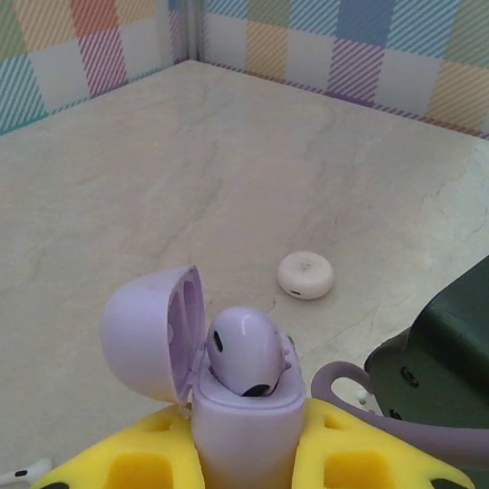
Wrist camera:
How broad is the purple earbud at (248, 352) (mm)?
13 mm

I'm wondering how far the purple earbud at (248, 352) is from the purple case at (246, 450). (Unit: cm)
1.5 cm

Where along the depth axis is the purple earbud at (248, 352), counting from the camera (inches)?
2.9 in

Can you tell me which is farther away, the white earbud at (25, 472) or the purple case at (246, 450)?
the white earbud

